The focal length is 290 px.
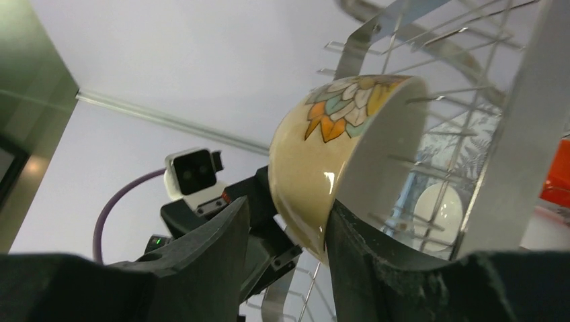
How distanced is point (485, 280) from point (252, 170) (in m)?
0.98

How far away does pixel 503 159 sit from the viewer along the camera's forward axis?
0.12m

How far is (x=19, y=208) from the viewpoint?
82.15 inches

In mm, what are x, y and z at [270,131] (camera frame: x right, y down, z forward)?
(-53, -100, 890)

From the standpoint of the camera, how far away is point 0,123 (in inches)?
68.44

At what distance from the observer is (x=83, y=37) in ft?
2.13

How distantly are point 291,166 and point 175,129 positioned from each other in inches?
35.03

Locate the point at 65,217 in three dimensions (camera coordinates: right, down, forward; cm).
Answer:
(-62.7, 15.1, 81.1)

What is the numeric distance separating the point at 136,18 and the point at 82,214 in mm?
582

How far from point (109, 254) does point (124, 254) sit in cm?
3.7

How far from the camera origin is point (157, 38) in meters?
0.60

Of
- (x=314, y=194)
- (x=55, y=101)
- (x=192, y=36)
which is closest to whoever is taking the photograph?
(x=314, y=194)

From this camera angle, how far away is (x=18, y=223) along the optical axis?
206.3 centimetres

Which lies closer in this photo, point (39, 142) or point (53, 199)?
point (53, 199)

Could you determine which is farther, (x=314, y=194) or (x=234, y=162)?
(x=234, y=162)

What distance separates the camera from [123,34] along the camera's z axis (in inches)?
24.20

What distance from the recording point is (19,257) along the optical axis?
0.03 metres

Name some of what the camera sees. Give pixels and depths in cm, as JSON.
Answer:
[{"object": "painted bowl", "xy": [316, 168], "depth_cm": 14.0}]
